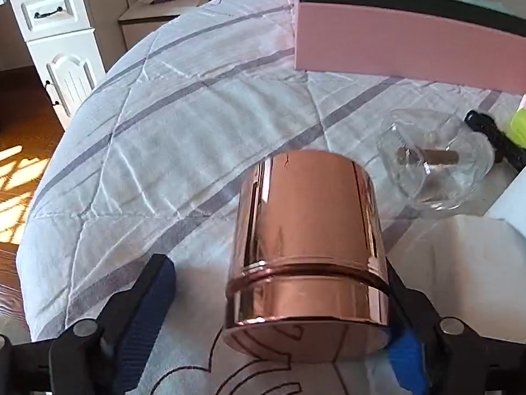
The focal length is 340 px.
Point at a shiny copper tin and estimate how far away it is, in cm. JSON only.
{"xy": [306, 228], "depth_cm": 8.6}
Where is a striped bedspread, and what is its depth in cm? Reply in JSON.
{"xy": [185, 118], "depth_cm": 16.6}
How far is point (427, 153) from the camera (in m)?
0.138
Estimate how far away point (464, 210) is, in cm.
13.0
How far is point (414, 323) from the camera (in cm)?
7.4
